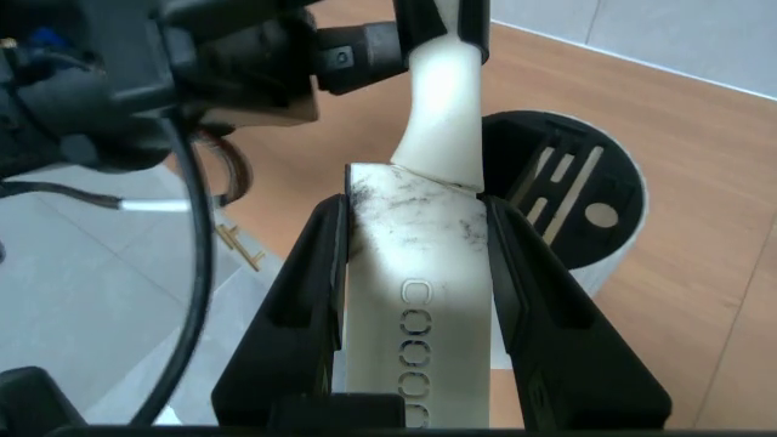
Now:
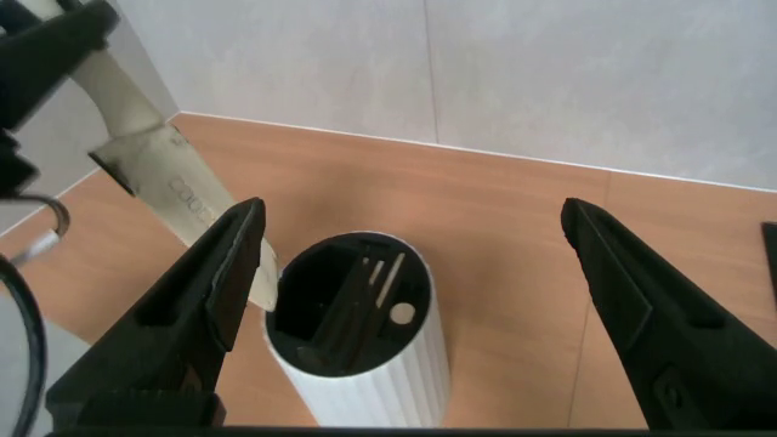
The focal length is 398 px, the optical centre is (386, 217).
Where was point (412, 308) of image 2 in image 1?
[614, 213]
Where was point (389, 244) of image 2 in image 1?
[584, 132]
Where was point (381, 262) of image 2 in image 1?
[570, 157]
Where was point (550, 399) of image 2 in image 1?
[691, 350]
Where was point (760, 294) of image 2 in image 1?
out of view
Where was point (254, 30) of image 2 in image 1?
out of view
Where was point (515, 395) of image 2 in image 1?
[648, 336]
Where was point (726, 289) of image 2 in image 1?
out of view
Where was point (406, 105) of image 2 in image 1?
out of view
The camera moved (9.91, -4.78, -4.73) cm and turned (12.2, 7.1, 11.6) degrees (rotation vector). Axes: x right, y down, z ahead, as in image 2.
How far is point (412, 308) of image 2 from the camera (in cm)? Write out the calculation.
Same point in image 1: (614, 213)
Lens distortion: small
Corrected for the turn = (614, 213) rotated by (-12.2, -7.1, -11.6) degrees = (558, 257)
Disparity in x = 558 - 412 = 146 px
Pixels from centre = 558 - 386 = 172 px
Depth = (focal length · move right - pixels from centre · move ahead) / disparity = (398 · 9.91 - 172 · (-4.73)) / 146 = (3944.18 - (-813.56)) / 146 = 4757.74 / 146 = 32.6 cm
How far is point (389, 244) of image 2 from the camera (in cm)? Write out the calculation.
Same point in image 1: (584, 132)
Lens distortion: small
Corrected for the turn = (584, 132) rotated by (-12.2, -7.1, -11.6) degrees = (510, 189)
Disparity in x = 510 - 389 = 121 px
Pixels from centre = 510 - 386 = 124 px
Depth = (focal length · move right - pixels from centre · move ahead) / disparity = (398 · 9.91 - 124 · (-4.73)) / 121 = (3944.18 - (-586.52)) / 121 = 4530.7 / 121 = 37.4 cm
